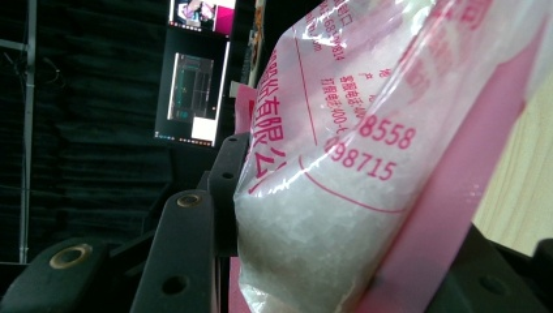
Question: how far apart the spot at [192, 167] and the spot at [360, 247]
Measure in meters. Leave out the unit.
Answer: 2.043

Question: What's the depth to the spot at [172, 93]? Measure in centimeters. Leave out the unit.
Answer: 178.6

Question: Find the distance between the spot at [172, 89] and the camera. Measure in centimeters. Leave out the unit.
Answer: 178.2

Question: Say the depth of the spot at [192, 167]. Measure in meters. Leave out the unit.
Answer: 2.012

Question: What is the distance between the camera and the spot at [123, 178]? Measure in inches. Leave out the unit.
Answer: 87.5

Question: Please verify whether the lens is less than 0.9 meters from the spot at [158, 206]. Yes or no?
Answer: No.

